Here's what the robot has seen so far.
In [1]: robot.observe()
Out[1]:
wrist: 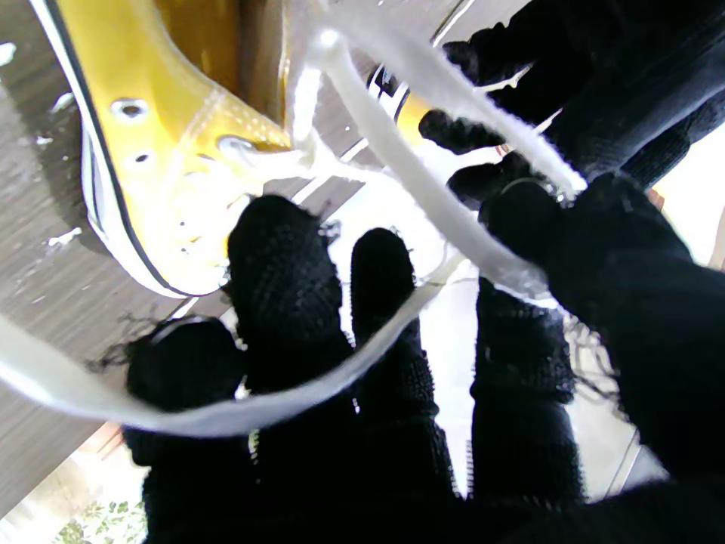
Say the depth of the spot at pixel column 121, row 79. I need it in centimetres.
about 9.9 centimeters
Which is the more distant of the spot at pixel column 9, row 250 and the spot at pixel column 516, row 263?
the spot at pixel column 9, row 250
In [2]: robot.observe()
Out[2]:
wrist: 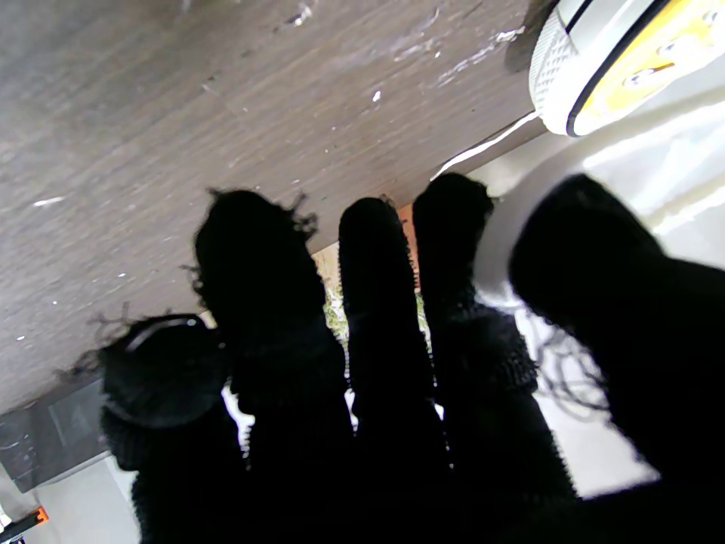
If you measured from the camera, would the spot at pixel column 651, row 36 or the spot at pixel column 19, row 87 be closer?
the spot at pixel column 19, row 87
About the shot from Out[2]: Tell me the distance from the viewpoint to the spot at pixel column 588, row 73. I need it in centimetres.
about 16.3 centimeters
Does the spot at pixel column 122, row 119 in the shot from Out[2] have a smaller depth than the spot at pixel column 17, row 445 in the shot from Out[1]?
yes
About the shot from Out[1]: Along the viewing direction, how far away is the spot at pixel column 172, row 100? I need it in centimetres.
about 10.3 centimeters
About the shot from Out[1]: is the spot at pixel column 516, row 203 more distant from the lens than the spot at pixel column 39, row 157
no
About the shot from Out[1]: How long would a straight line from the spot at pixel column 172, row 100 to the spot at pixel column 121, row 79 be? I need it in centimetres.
about 1.2 centimeters
